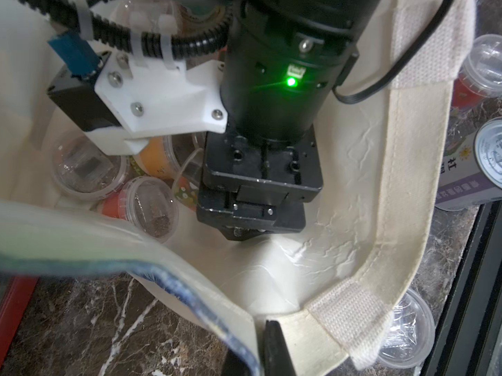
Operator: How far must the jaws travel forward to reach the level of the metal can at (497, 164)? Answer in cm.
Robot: Around 15.1 cm
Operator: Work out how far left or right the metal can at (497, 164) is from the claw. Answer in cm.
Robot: 23.2 cm right
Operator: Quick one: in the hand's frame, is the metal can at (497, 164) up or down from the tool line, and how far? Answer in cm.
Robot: 1.7 cm up
